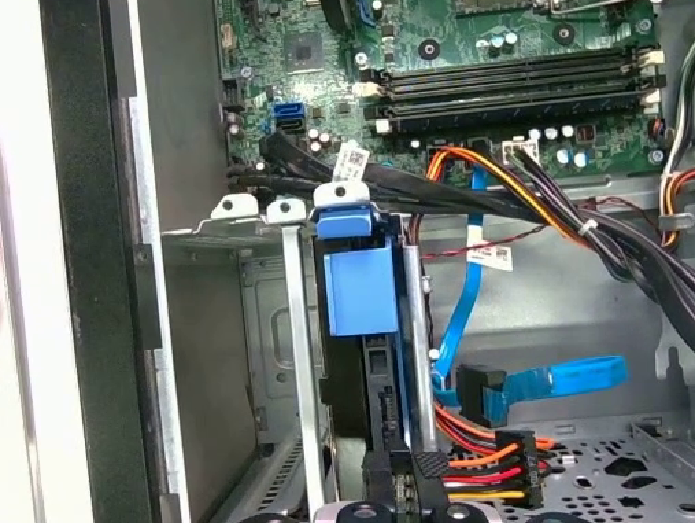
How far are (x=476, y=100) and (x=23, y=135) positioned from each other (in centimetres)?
28.2

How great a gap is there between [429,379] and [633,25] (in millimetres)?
241

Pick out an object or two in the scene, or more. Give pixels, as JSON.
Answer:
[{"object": "blue data wire", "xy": [555, 378]}, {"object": "power wire", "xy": [494, 460]}]

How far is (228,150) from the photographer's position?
312 millimetres

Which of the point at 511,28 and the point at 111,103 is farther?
the point at 511,28

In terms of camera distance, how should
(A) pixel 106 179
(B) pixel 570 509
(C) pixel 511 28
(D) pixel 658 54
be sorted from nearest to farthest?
(A) pixel 106 179 → (B) pixel 570 509 → (D) pixel 658 54 → (C) pixel 511 28

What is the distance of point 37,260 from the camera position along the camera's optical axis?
352mm

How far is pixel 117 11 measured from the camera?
0.165 metres

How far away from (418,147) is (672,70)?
0.149m

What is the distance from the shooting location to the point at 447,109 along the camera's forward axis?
0.960 ft

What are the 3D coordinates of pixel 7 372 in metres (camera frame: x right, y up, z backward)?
(-0.219, -0.072, -0.354)

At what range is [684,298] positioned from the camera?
0.666 ft

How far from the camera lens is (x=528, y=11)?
300 millimetres

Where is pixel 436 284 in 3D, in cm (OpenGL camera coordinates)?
(5.3, -1.4, -32.3)

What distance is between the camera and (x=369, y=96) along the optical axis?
29.4 cm

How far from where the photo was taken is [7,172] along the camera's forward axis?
1.160 ft

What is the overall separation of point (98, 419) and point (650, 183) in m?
0.295
